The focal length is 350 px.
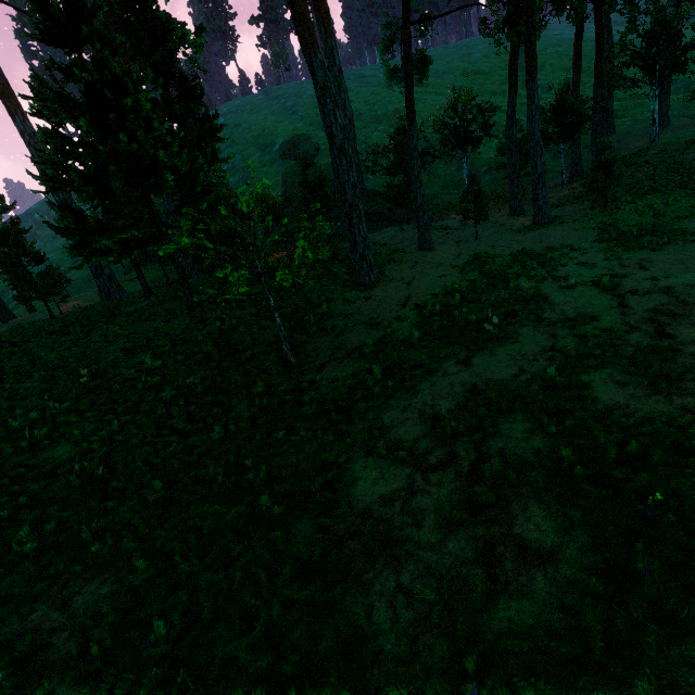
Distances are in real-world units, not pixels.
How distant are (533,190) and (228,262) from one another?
935 inches

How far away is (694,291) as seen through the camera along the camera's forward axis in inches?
361

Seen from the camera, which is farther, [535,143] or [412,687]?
[535,143]

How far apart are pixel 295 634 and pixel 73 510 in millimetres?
6550

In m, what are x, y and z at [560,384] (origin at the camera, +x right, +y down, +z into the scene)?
(4.34, 0.76, 7.06)

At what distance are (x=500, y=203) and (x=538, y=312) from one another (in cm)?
2385

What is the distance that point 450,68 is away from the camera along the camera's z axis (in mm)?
65312

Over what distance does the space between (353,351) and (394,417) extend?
12.0 feet

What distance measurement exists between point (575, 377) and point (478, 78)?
72561 millimetres

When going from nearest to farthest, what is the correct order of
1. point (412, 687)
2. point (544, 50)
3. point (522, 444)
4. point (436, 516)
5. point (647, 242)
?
1. point (412, 687)
2. point (436, 516)
3. point (522, 444)
4. point (647, 242)
5. point (544, 50)

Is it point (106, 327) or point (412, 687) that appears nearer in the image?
point (412, 687)

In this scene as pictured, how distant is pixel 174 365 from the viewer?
38.8ft

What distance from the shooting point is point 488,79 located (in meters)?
58.7

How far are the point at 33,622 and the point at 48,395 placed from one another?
8.51 m

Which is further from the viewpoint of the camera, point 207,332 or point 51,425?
point 207,332

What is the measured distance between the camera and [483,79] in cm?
5906

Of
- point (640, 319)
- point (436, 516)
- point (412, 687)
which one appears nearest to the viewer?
point (412, 687)

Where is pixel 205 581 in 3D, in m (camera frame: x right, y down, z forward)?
(-2.12, 3.50, 5.19)

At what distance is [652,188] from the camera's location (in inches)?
854

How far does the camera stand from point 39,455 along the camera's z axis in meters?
9.26

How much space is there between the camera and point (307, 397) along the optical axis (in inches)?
359

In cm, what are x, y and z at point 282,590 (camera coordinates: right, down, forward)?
(-89, 334, 478)

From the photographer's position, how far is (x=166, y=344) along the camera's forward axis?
13.2m
